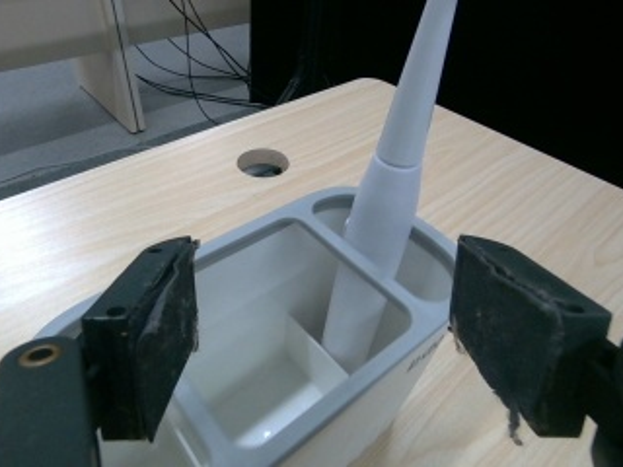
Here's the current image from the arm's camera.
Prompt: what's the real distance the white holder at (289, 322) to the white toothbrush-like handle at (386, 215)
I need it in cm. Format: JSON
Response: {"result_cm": 10.3}

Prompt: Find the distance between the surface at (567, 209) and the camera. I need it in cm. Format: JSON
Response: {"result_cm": 38.9}

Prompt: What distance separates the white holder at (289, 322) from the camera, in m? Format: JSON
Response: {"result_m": 0.228}

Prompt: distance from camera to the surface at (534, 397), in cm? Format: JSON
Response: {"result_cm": 7.3}

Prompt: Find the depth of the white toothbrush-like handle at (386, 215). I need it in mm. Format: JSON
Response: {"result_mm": 150}

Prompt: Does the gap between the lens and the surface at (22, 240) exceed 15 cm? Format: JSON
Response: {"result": true}

